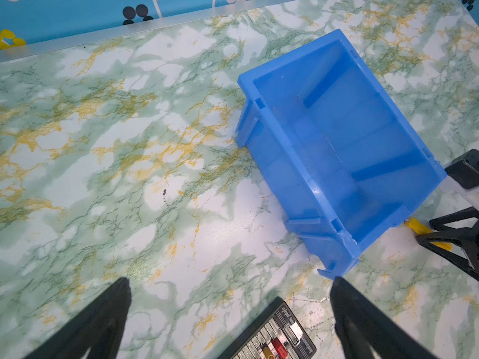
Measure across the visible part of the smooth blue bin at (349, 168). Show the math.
Real span ≈ 24.9 cm
Opposite edges: (265, 63), (387, 228)
Span in pixels = sqrt((387 - 265)^2 + (228 - 63)^2) = 205 px
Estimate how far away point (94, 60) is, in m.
0.31
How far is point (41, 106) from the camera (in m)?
0.28
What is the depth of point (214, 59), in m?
0.34
